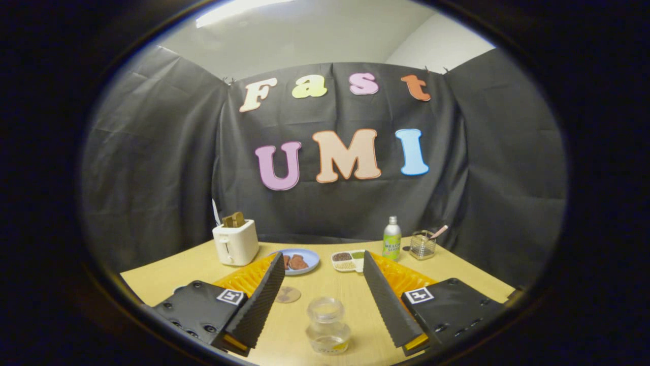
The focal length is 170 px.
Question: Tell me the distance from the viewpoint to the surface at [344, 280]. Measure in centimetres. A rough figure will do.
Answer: 43 centimetres

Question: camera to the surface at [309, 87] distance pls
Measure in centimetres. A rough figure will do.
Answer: 86 centimetres

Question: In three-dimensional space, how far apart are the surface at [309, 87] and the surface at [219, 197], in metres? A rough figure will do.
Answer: 1.00 metres

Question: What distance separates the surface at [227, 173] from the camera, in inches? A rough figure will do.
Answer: 36 inches

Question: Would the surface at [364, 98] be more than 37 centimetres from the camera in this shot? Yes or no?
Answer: yes

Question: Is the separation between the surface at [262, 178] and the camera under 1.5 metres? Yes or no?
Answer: yes

